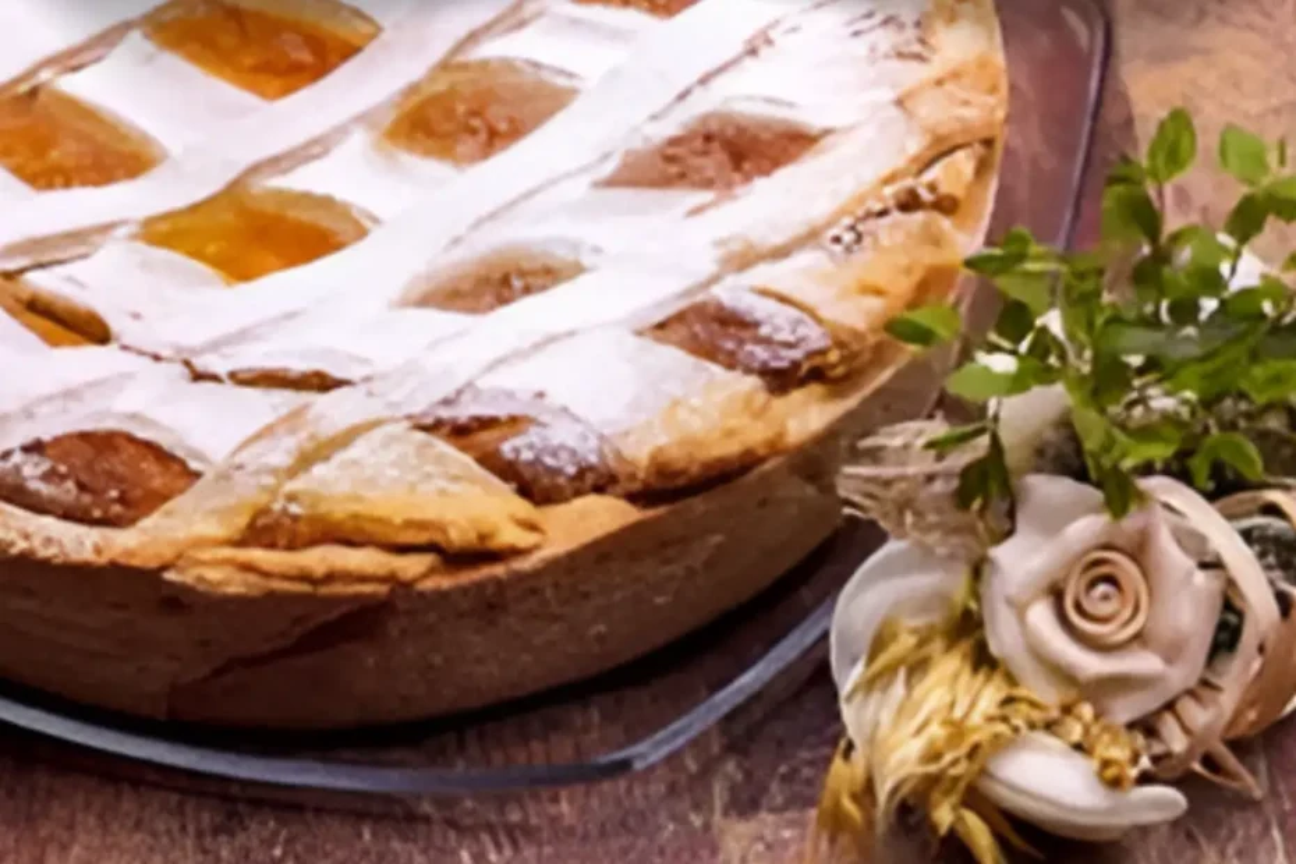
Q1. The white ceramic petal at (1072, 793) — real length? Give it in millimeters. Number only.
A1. 32

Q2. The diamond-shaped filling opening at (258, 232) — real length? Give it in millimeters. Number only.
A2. 48

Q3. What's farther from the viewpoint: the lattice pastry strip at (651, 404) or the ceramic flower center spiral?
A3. lattice pastry strip

